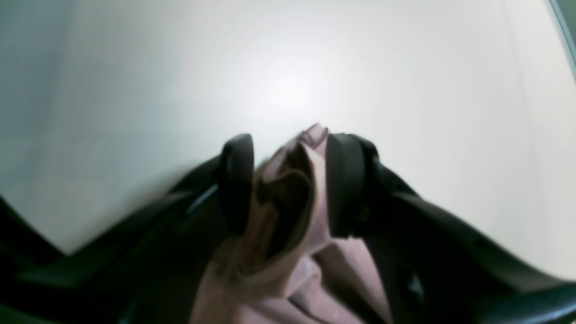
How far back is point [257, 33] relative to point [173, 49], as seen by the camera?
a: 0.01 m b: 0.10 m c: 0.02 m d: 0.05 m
c
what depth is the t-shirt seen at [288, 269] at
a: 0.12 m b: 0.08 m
a
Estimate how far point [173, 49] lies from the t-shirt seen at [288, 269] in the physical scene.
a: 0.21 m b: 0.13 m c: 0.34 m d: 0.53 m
b
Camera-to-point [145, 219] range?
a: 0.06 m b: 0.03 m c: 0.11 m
a
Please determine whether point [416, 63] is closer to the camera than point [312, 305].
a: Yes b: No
b
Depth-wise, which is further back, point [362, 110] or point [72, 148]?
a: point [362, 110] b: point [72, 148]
a
